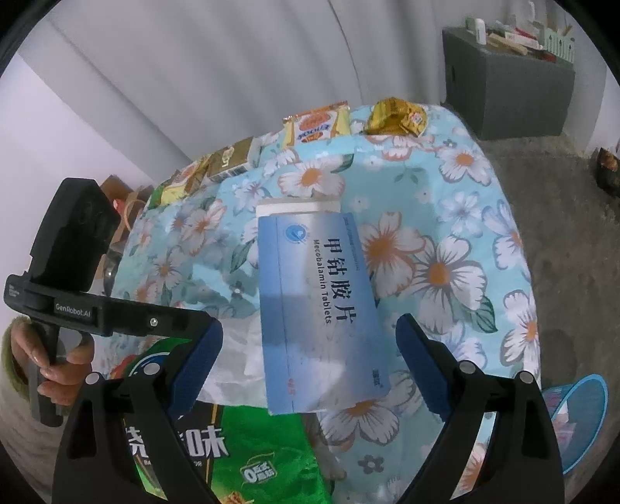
Taking 30 cm as the threshold, is the spot at pixel (x=323, y=430) beyond it from the camera? (yes/no)
Answer: No
The spot at pixel (x=207, y=93) or the spot at pixel (x=257, y=447), farther from camera?
Answer: The spot at pixel (x=207, y=93)
How far do you reckon the spot at pixel (x=471, y=234) is from the spot at pixel (x=406, y=379)?
Answer: 12.2 cm
distance from camera to the spot at pixel (x=471, y=234)?
Answer: 16.1 cm
Depth to the spot at pixel (x=406, y=379), please.
Answer: 13.5 cm
What depth does the camera see the spot at pixel (x=297, y=86) at?
Answer: 72.0 cm
More than 40 cm between the camera and the spot at pixel (x=315, y=205)? (yes/no)
Answer: No
what's the real distance the spot at pixel (x=257, y=447) to the spot at pixel (x=207, y=93)
Answer: 100.0 cm
